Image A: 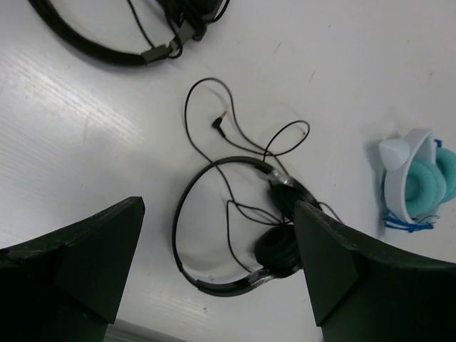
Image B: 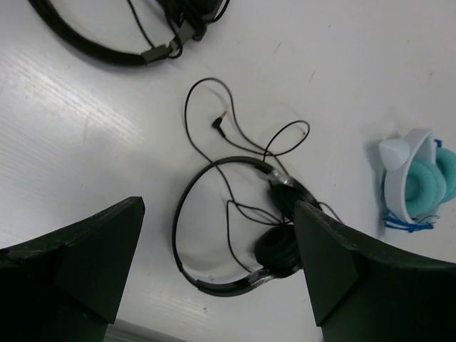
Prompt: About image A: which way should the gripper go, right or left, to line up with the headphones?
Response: right

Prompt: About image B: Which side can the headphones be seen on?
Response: right

